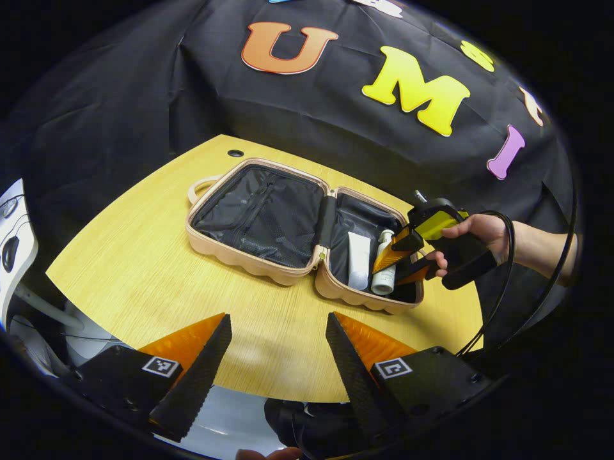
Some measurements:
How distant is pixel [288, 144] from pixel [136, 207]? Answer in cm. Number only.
50.0

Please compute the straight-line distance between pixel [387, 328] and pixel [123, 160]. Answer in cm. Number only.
86.2

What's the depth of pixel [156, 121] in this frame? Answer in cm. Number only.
42.2

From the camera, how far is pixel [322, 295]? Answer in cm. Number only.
29.7

